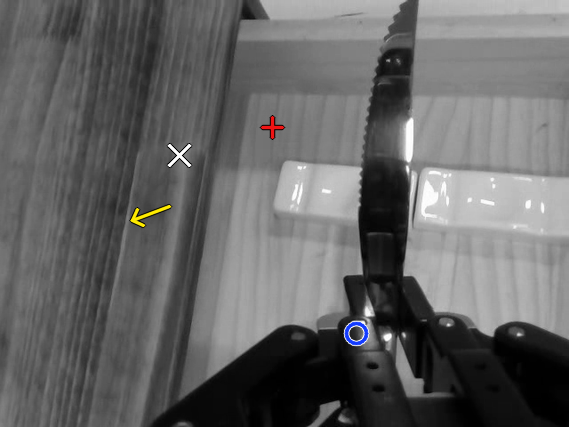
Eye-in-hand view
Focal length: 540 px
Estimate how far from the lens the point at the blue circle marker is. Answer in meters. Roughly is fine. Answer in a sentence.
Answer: The distance between the lens and the point at the blue circle marker is 0.13 meters.
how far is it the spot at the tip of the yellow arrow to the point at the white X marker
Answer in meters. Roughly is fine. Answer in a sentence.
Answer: Measured point to point, the spot at the tip of the yellow arrow and the point at the white X marker are 0.05 meters apart.
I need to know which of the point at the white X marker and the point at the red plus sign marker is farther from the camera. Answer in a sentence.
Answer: Out of the point at the white X marker and the point at the red plus sign marker, the one further from the camera is the point at the red plus sign marker.
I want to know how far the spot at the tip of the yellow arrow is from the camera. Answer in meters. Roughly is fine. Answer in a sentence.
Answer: The spot at the tip of the yellow arrow is at a depth of 0.34 meters.
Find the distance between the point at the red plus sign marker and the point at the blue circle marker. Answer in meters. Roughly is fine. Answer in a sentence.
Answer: The real-world distance between the point at the red plus sign marker and the point at the blue circle marker is approximately 0.34 meters.
